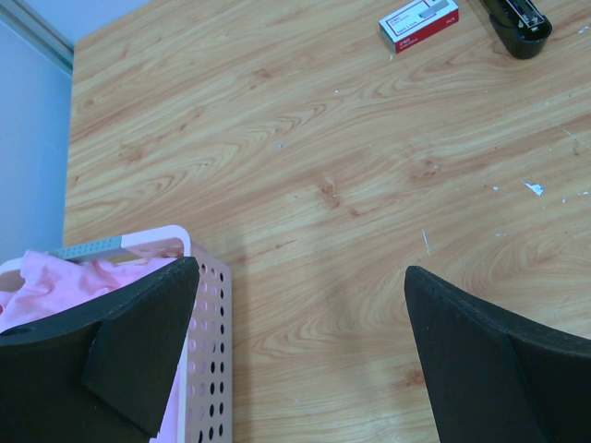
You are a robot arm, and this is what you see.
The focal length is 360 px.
Depth estimate for the pink perforated basket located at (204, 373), please. Use centimetres. Answer: Around 25.8 cm.
The red-and-white box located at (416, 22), relative to the gripper: left side or right side? Answer: Right.
Should the hand be moved left or right to match up with the pink perforated basket? Answer: Left.
With 20 cm more along my pointing direction, would I still be short of the red-and-white box? (Y/N) Answer: Y.
